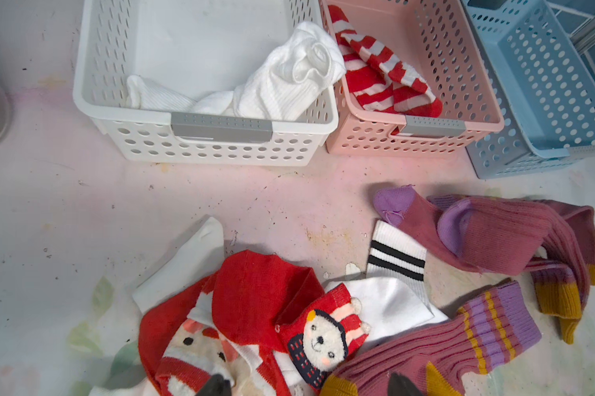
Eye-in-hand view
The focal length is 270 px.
What's the along-axis gap between the gripper tips and the striped sock located at <396, 252> in cm? -> approx. 21.1 cm
Compute the x-y correction (gripper frame, no approach) needed to point the gripper at the white basket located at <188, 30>. Report lengths in cm. -> 15.3 cm left, then 14.3 cm up
quick check: the striped sock located at <396, 252> left or right of the tool tip -> right
Distance from the jaw tips to the white basket along the approach axis in cm? -> approx. 34.2 cm
